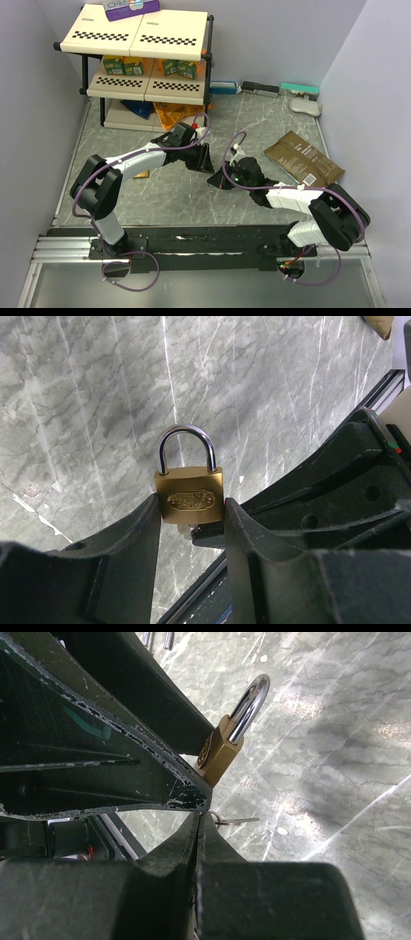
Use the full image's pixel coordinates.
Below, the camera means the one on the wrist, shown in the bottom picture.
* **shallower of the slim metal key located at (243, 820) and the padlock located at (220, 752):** padlock
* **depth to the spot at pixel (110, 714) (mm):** 79
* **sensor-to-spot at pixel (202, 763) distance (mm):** 109
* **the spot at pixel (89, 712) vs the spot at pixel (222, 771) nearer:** spot at pixel (89, 712)
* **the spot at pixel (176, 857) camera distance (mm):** 81
